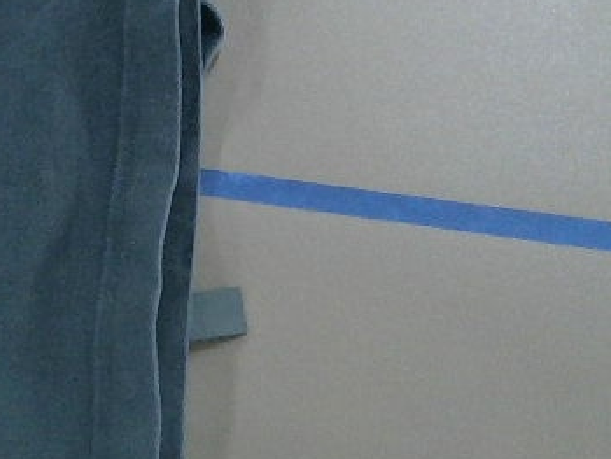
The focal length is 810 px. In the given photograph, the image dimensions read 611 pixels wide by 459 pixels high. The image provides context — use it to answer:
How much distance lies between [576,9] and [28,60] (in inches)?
7.74

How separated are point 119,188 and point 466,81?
0.416ft

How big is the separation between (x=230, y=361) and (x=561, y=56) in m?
0.156

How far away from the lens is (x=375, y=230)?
27.8 cm

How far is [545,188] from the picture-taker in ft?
0.914

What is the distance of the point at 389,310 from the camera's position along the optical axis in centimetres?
27.3

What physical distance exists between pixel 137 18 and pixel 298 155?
7.5 cm

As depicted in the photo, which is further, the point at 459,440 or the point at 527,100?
the point at 527,100

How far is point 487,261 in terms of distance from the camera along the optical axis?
0.274 metres

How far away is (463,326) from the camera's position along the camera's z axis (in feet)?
0.888

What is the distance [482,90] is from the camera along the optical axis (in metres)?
0.286

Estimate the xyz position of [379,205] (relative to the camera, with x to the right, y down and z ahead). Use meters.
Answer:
(0.025, -0.008, 0.280)

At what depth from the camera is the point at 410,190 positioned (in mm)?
281

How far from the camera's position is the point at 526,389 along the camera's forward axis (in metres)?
0.266

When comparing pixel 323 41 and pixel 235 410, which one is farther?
pixel 323 41

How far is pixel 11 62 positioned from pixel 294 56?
103mm

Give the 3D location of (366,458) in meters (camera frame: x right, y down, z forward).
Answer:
(0.020, 0.074, 0.264)

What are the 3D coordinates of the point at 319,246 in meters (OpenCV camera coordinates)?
(0.005, 0.006, 0.278)

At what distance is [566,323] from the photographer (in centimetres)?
27.0

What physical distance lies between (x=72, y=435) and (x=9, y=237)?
0.070 m
